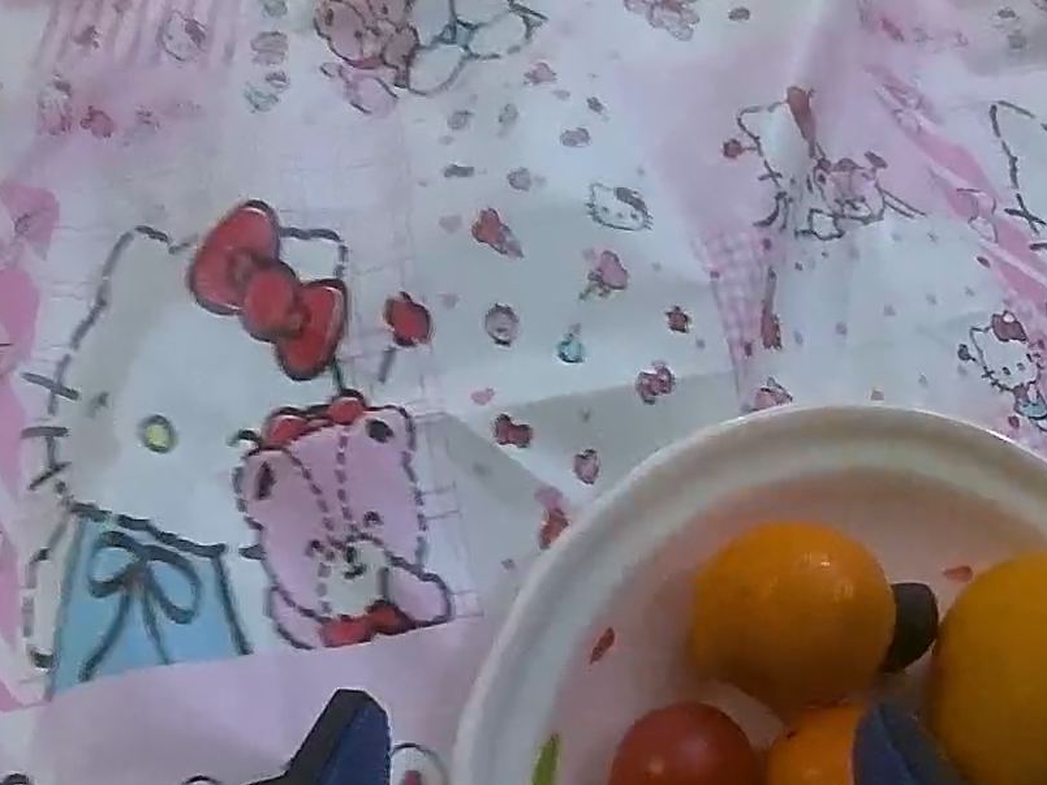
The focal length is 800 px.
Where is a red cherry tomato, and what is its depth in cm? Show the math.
Location: (689, 773)
Edges: (608, 775), (762, 775)
Size in pixels = 762 - 608 = 154 px
True size ≈ 3.0 cm
Distance from the camera = focal length × true size / size in pixels = 800 × 3.0 / 154 = 15.6 cm
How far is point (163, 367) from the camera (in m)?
0.17
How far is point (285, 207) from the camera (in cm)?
20.1
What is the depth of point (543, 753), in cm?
15.5
